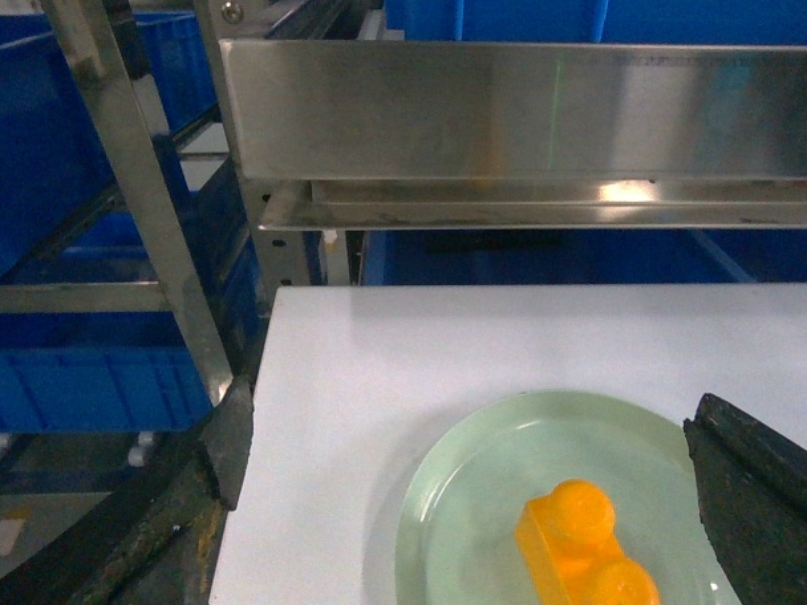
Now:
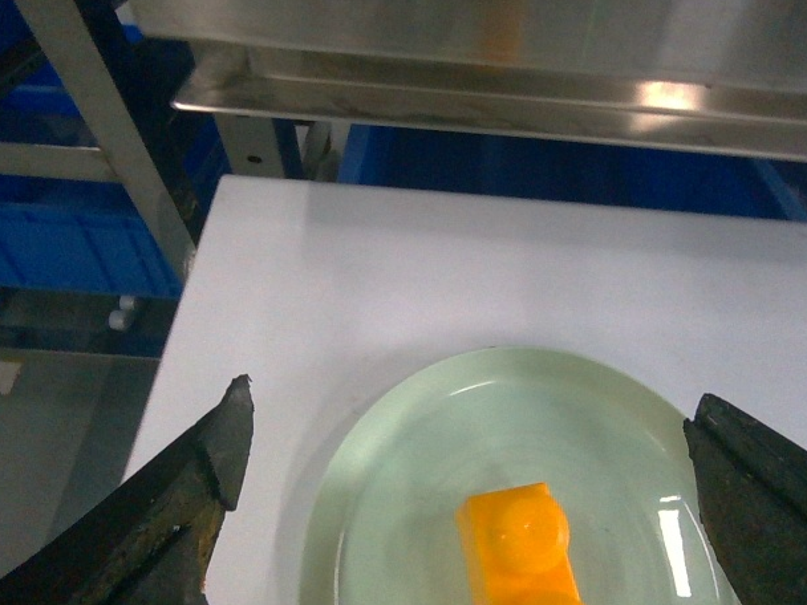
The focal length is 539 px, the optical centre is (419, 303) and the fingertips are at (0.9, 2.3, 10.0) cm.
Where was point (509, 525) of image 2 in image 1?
[566, 505]
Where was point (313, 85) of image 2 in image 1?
[361, 206]
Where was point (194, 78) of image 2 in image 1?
[270, 209]
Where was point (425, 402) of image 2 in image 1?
[474, 444]
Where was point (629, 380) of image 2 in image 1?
[642, 411]
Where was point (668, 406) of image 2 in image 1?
[678, 430]
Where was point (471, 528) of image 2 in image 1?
[532, 526]
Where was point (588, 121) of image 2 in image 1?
[569, 214]
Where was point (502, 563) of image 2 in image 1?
[563, 541]
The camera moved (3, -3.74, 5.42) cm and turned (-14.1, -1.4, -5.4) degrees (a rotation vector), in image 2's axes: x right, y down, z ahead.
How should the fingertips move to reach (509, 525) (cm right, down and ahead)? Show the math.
In image 1: (566, 505)
Lens distortion: small
Without the rotation = (566, 505) rotated by (14.1, 1.4, 5.4) degrees = (558, 377)
Disparity in y = 377 − 525 = -148 px
Pixels from centre = 377 − 303 = 74 px
Depth = (focal length × move down − pixels from centre × move ahead) / disparity = (539 × (-3.74) − 74 × 5.42) / (-148) = (-2015.86 − 401.08) / (-148) = -2416.94 / (-148) = 16.3 cm
Right of the camera = (x − centre x) × depth / focal length = (509 − 419) × 16.3 / 539 = 2.7 cm
Down from the camera = (y − centre y) × depth / focal length = (525 − 303) × 16.3 / 539 = 6.7 cm
Offset = (right, down, depth) − fingertips = (2.7, 6.7, 16.3) − (0.9, 2.3, 10.0) = (1.8, 4.4, 6.3) cm
Between the fingers? no
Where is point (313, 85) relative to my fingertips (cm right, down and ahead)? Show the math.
In image 1: (361, 206)
Lens distortion: small
Without the rotation = (361, 206) rotated by (14.1, 1.4, 5.4) degrees = (387, 55)
Disparity in x = 387 − 313 = 74 px
Pixels from centre = 387 − 419 = -32 px
Depth = (focal length × move right − pixels from centre × move ahead) / disparity = (539 × 3 − (-32) × 5.42) / 74 = (1617 − (-173.44)) / 74 = 1790.44 / 74 = 24.2 cm
Right of the camera = (x − centre x) × depth / focal length = (313 − 419) × 24.2 / 539 = -4.8 cm
Down from the camera = (y − centre y) × depth / focal length = (85 − 303) × 24.2 / 539 = -9.8 cm
Offset = (right, down, depth) − fingertips = (-4.8, -9.8, 24.2) − (0.9, 2.3, 10.0) = (-5.7, -12.1, 14.2) cm
Between the fingers? no
